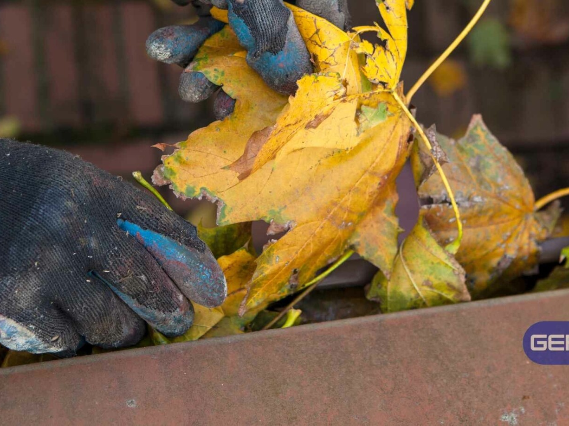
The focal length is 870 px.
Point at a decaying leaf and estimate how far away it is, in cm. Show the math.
Pixel: (484, 209)
Endpoints: (448, 137), (514, 276)
Span in the image = √((514 - 448)² + (276 - 137)²) = 154 px
Physical span ≈ 8.7 cm
Distance = focal length × physical span / span in the image = 870 × 8.7 / 154 = 49.1 cm
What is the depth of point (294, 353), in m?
0.43
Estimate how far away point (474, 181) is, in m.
0.49
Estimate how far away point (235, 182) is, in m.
0.41
